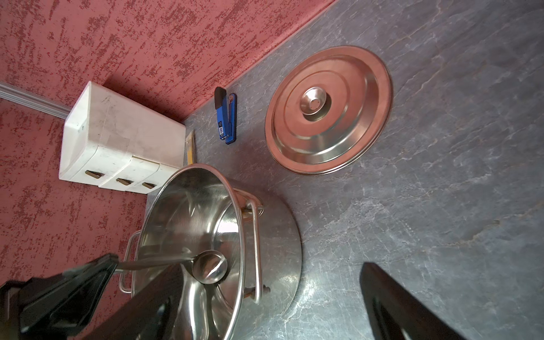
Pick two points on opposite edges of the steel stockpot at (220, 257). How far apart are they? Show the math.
True size ≈ 26.5 cm
Edges: (171, 177), (262, 326)
Size in pixels = sqrt((262 - 171)^2 + (326 - 177)^2) = 175 px
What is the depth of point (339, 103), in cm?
35.4
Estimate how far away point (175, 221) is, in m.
0.40
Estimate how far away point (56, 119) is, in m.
0.65
